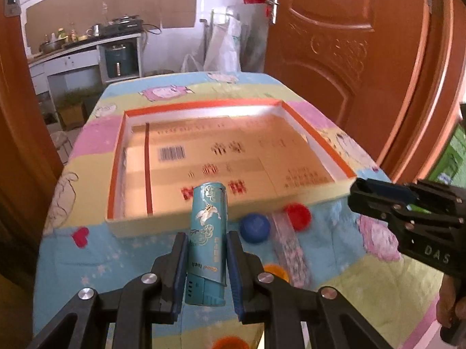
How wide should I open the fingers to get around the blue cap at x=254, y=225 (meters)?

~0.030 meters

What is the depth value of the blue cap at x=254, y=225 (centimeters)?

~19.7 centimeters

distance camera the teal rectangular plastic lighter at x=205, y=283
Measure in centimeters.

~10.1 centimeters

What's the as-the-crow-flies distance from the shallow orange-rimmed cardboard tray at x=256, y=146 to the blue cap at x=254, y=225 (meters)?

~0.139 meters

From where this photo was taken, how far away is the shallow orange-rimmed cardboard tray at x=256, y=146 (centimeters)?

~29.7 centimeters

